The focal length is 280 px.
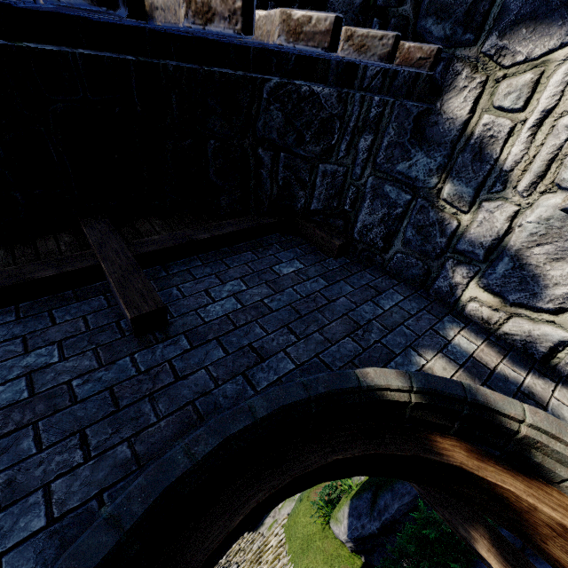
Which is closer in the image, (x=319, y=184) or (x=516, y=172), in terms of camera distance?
(x=516, y=172)

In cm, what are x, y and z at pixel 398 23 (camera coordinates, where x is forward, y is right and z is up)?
(222, 90, 203)

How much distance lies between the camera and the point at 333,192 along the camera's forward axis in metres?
3.15

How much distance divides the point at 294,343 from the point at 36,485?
1.62m

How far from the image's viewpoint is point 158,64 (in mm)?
2451

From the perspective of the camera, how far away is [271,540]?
45.7 feet

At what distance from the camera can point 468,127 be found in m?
2.27

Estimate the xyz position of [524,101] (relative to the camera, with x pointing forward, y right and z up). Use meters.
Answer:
(2.01, 1.70, 1.29)

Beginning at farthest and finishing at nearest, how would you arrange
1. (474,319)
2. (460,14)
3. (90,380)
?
(474,319) → (460,14) → (90,380)

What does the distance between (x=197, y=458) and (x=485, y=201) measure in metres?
2.77

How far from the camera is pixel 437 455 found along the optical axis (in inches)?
69.6

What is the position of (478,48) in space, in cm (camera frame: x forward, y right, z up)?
(206, 141, 171)

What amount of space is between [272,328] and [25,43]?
2.97m

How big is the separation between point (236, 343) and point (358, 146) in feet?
7.22

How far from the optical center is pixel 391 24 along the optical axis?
2.24 meters

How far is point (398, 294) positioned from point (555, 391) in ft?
4.54

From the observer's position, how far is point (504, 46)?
6.46ft

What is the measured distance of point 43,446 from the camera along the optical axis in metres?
1.49

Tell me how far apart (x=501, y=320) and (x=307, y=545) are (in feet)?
43.9

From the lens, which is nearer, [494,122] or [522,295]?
[494,122]

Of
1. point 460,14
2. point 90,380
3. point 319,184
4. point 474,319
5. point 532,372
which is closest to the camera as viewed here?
point 90,380

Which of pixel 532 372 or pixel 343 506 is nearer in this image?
pixel 532 372

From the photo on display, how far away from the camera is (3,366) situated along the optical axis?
1.80 m
